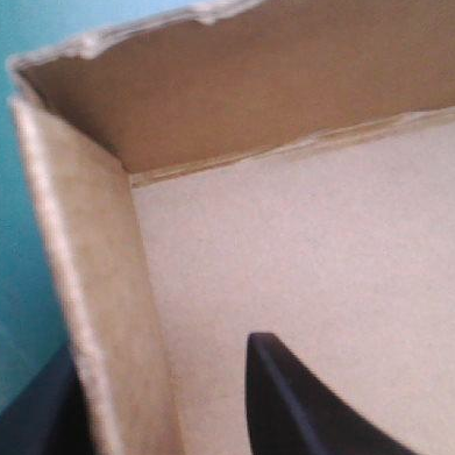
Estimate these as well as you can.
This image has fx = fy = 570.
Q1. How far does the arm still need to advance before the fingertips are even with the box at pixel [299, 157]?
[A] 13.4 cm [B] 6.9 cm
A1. [B] 6.9 cm

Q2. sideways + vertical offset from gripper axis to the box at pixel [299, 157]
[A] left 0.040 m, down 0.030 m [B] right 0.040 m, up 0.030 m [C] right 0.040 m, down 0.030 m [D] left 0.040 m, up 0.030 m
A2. [B] right 0.040 m, up 0.030 m

